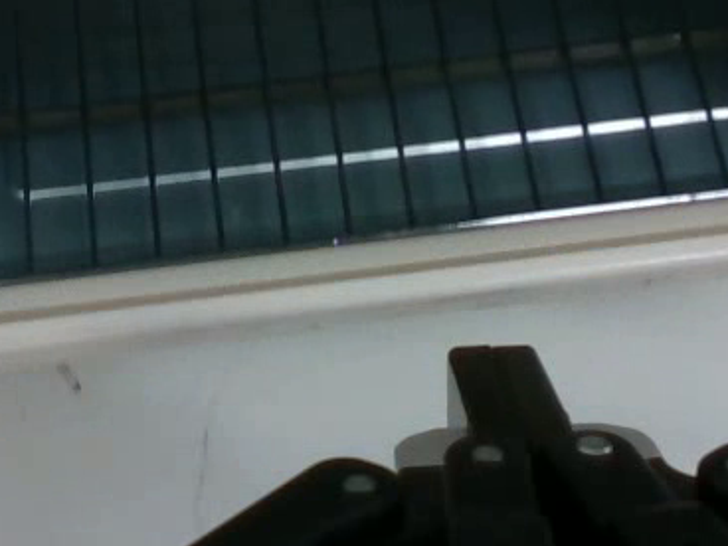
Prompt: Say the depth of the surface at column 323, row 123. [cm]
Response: Somewhere near 46.9 centimetres.

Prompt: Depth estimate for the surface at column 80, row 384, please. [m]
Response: Roughly 0.438 metres.

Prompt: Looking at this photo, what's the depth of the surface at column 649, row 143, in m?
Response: Depth: 0.466 metres.

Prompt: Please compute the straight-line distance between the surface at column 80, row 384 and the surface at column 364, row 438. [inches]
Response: About 4.2 inches.

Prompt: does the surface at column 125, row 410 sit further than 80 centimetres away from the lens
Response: Nope.

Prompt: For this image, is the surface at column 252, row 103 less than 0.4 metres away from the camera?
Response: Nope.

